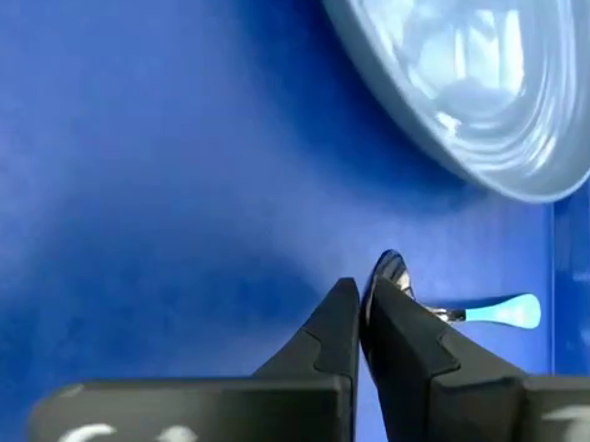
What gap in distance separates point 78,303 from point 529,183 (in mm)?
197

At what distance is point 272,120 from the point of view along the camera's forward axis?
0.151 meters

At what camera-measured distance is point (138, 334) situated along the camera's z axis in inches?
4.84

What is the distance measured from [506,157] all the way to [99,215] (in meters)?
0.191

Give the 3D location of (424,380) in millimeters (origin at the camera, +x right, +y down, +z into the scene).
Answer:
(20, 24, 59)

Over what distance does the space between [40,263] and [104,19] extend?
0.240 feet

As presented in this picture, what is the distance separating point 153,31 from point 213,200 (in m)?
0.056

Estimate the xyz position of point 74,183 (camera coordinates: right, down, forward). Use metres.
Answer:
(-0.061, -0.010, 0.117)

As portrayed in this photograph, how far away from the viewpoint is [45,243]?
0.370ft

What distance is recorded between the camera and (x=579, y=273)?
0.819ft

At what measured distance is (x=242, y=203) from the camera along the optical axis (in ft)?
0.468

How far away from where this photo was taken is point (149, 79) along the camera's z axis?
13.0 cm

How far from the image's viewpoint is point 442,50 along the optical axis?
0.658ft

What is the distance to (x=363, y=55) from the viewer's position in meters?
0.140

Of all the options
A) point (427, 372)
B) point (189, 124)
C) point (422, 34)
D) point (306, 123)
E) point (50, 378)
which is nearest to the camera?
point (427, 372)

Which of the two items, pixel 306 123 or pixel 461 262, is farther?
pixel 461 262

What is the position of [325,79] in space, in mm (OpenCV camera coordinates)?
(12, -57, 165)

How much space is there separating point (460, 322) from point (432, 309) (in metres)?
0.023

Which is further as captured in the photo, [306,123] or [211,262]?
[306,123]

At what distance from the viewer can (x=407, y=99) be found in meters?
0.138

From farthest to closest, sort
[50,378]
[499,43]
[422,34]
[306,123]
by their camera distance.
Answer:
[499,43], [422,34], [306,123], [50,378]

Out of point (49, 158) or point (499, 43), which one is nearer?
point (49, 158)

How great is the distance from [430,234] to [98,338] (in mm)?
144
